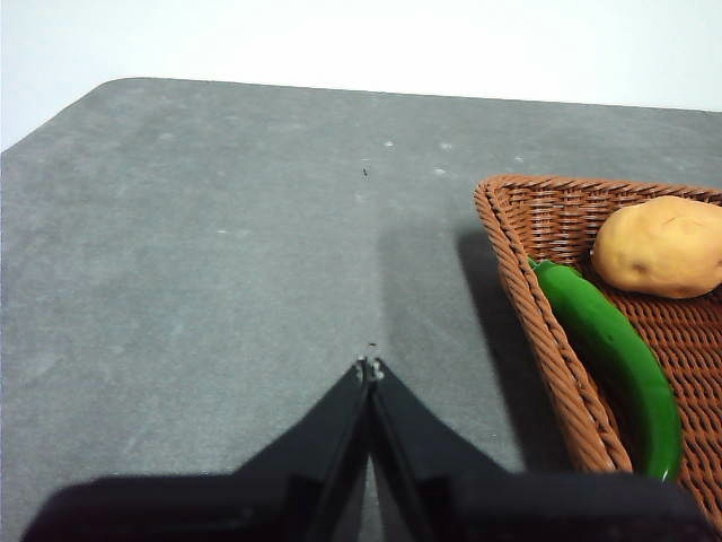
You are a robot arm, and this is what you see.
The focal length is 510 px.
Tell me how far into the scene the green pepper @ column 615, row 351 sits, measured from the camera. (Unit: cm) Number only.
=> 25.6
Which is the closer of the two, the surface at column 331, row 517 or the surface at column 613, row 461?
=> surface at column 331, row 517
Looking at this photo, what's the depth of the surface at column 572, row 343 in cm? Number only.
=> 28.4
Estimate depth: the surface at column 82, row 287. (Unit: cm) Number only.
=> 32.5
